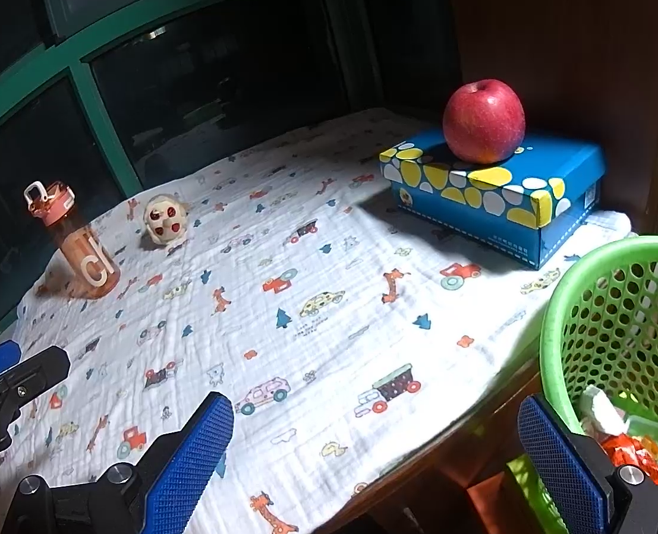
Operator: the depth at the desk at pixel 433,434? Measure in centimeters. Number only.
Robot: 22.9
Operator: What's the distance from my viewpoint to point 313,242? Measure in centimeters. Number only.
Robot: 47.7
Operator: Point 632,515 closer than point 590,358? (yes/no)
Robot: yes
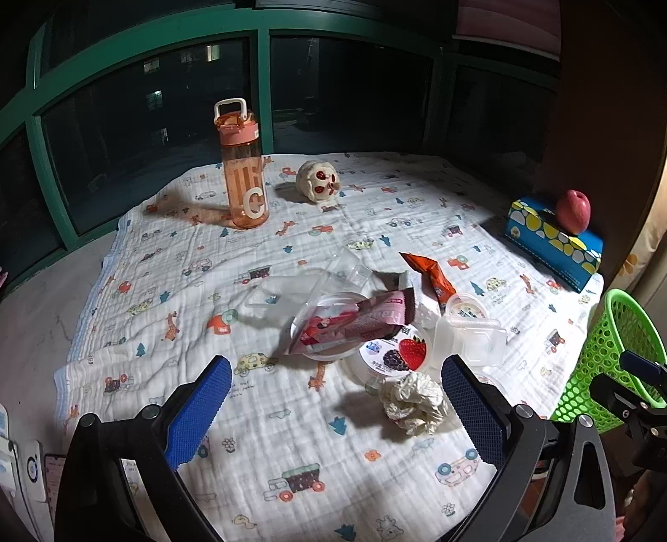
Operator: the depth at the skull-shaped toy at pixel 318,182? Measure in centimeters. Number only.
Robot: 49.4
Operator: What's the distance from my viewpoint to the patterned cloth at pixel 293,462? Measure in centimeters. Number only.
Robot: 18.3
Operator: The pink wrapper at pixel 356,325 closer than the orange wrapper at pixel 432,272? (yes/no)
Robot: yes
